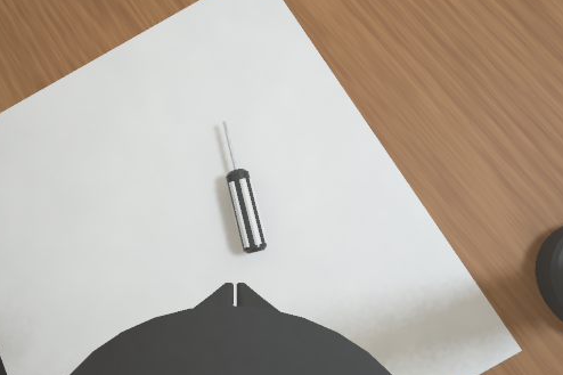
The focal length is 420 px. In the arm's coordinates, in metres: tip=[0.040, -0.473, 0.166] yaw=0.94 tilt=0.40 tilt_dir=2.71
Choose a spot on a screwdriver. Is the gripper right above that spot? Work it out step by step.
Screwdriver: pixel (244, 205)
Spot straight below the gripper: (260, 270)
Gap right in the picture ≈ -0.012 m
Gap up in the picture ≈ 0.053 m
Picture right, in the arm's axes = (cos(yaw), sin(yaw)) = (cos(0.94), sin(0.94)) = (0.590, 0.808)
Picture up, in the arm's axes = (-sin(yaw), cos(yaw)) = (-0.808, 0.590)
Move = gap right · picture right + gap up · picture up = -0.012 · (0.590, 0.808) + 0.053 · (-0.808, 0.590) = (-0.050, 0.022) m
Goal = tip + move = (0.040, -0.473) + (-0.050, 0.022) = (-0.010, -0.451) m
Length of the move = √((-0.050)² + 0.022²) = 0.055 m
Lined up (within 0.02 m)? 0.055 ≥ 0.02, so no
